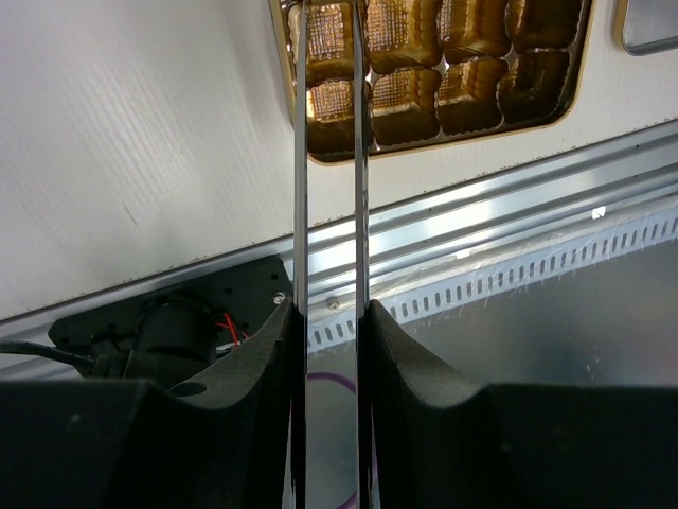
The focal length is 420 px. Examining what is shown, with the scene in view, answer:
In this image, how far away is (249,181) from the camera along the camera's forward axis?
310 millimetres

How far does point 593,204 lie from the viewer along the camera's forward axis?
1.253 feet

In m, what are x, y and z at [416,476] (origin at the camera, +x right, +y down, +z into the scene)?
(0.011, 0.033, 0.061)

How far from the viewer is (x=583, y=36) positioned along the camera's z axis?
247 mm

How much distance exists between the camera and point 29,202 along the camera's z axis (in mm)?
287

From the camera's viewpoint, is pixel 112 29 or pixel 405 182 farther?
pixel 405 182

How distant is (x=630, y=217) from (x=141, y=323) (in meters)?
0.453

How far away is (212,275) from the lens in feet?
1.131

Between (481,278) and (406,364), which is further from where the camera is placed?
(481,278)

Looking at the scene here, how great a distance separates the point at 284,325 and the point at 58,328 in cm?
31.5

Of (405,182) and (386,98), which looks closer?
(386,98)

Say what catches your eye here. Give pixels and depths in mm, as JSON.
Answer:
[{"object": "box", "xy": [466, 74], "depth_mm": 284}]

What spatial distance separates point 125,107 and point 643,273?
1.675 ft

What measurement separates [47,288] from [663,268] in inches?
23.36

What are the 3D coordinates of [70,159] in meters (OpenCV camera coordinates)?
(-0.182, -0.066, 0.278)

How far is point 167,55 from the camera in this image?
10.13 inches

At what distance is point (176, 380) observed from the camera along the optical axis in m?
0.246

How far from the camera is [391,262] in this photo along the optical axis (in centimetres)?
37.3
